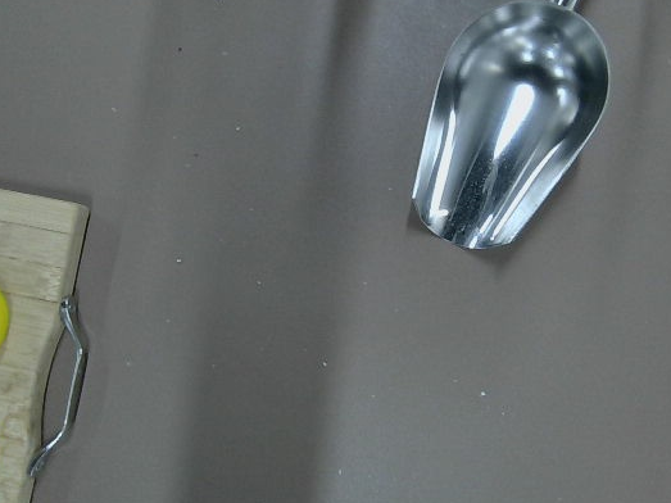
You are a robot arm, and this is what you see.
Question: How far are the spot at x=44, y=408 and the spot at x=109, y=229 from each other? [millimeters]
Answer: 126 millimeters

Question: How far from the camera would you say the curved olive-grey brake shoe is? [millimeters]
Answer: I'd need a view that shows the curved olive-grey brake shoe, and this one doesn't.

